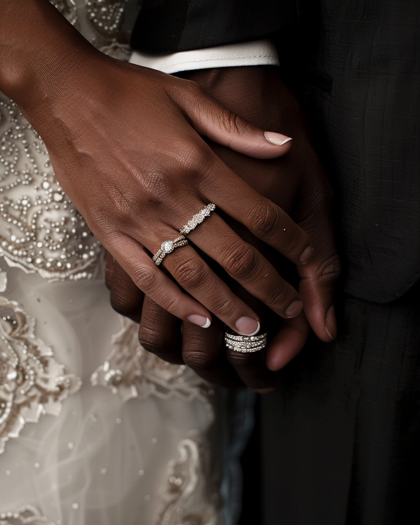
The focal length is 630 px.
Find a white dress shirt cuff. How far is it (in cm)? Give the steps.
Pixel: (210, 57)
Opposite edges: (131, 63), (276, 52)
Apparent size = √((276 - 131)² + (63 - 52)²) = 145 px
Real size ≈ 7.8 cm
Depth = focal length × real size / apparent size = 630 × 7.8 / 145 = 33.9 cm
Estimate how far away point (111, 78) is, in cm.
32.1
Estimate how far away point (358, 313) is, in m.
0.361
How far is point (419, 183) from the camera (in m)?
0.323
